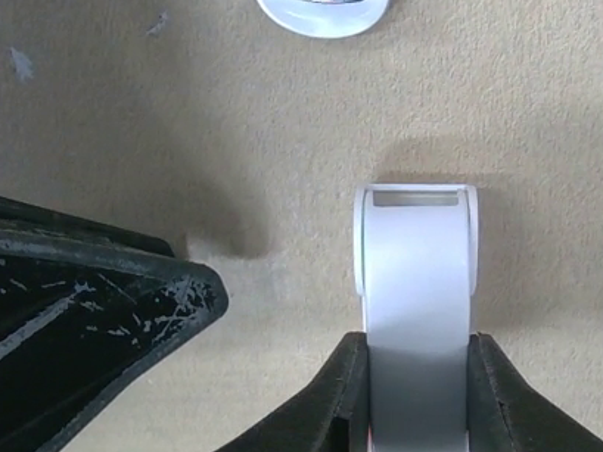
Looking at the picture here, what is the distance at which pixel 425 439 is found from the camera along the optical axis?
133 millimetres

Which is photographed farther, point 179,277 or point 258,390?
point 258,390

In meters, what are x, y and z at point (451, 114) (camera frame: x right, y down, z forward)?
(0.035, -0.026, 0.149)

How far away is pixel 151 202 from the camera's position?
177mm

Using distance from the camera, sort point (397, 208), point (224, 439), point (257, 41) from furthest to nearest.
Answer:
point (224, 439) → point (257, 41) → point (397, 208)

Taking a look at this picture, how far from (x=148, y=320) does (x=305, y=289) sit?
45mm

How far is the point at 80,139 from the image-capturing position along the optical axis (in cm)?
17.5

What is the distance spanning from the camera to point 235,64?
0.16 m

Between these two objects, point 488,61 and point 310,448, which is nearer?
point 310,448

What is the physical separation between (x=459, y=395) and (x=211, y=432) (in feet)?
0.31

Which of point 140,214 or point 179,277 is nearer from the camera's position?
point 179,277

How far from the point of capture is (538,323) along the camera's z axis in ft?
0.53

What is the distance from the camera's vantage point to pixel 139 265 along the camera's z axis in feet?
0.46

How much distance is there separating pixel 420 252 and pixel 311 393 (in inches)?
1.60

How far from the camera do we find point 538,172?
0.15 m

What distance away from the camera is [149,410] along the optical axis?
0.663ft

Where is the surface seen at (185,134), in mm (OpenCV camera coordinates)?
(-27, -22, 168)

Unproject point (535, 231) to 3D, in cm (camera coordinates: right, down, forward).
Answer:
(5.8, 0.1, 15.3)

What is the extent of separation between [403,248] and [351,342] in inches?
0.90

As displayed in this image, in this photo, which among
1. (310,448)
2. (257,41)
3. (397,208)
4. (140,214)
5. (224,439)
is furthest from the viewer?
(224,439)

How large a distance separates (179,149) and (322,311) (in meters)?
0.06

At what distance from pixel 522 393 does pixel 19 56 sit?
142 millimetres

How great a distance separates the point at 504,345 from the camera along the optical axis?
16.6 centimetres
